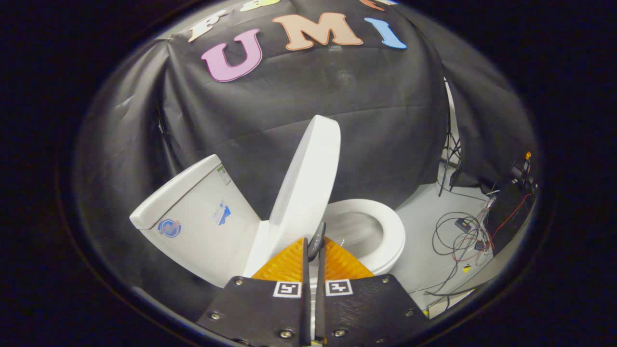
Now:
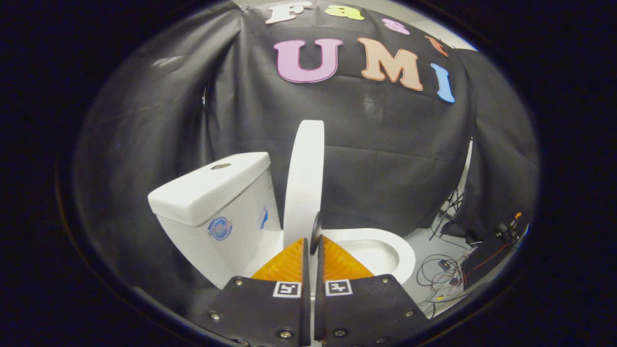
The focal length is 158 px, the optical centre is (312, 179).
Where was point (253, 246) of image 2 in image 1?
[215, 241]
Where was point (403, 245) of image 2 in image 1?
[388, 211]
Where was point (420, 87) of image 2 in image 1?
[359, 41]
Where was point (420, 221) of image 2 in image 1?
[419, 178]
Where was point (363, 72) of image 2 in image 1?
[288, 46]
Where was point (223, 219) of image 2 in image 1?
[169, 220]
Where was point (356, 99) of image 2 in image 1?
[293, 73]
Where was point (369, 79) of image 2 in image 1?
[297, 50]
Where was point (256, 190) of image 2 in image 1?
[204, 189]
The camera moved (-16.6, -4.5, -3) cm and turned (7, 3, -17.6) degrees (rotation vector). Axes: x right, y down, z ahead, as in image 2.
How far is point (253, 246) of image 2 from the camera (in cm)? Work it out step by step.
In image 1: (215, 241)
Lens distortion: too large to triangulate
Depth ≈ 30.3 cm
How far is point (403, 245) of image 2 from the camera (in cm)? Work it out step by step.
In image 1: (388, 211)
Lens distortion: too large to triangulate
Depth ≈ 44.9 cm
